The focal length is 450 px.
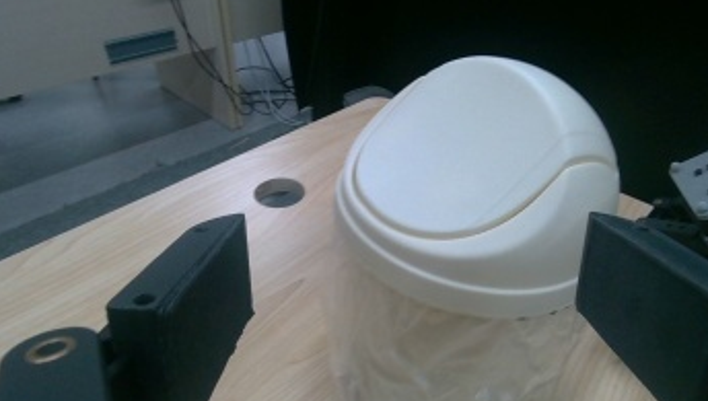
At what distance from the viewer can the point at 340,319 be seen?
0.231 metres

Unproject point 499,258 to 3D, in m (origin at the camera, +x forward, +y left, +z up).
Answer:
(0.166, -0.055, -0.022)

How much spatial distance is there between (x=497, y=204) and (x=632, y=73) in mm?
904

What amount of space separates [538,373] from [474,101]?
0.130m

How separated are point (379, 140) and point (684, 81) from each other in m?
0.874

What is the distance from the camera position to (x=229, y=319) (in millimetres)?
85

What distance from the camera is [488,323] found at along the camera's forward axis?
0.600 feet

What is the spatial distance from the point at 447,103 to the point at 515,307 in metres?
0.094

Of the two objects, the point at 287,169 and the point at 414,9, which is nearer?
the point at 287,169

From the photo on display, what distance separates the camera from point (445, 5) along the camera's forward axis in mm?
1179

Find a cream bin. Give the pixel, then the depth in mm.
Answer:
(472, 235), 171 mm

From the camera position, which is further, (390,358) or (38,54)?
(38,54)

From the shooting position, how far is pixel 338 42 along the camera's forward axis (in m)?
1.476

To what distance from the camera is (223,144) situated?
1700mm

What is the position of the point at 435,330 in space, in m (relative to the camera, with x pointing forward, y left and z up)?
(0.189, -0.035, -0.056)

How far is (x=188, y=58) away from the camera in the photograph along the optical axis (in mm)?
1817

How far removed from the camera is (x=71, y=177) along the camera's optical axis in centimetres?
150.4

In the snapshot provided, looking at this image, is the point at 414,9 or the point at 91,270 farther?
the point at 414,9
